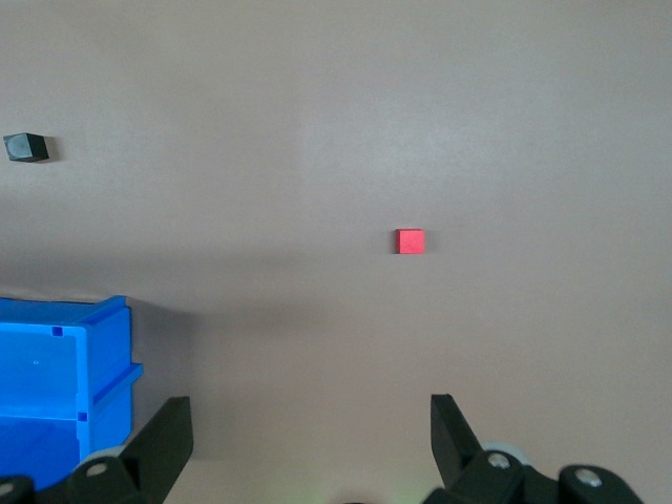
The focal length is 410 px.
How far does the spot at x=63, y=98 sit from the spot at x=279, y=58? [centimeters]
It's about 34.2 cm.
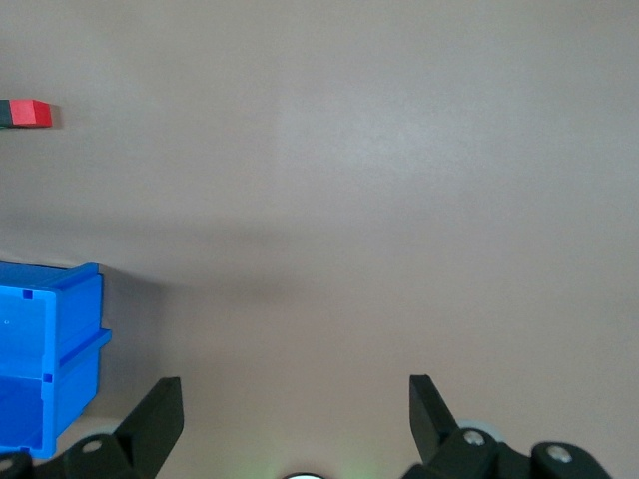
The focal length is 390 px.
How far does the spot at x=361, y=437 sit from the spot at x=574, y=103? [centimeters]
It's about 67.1 cm.
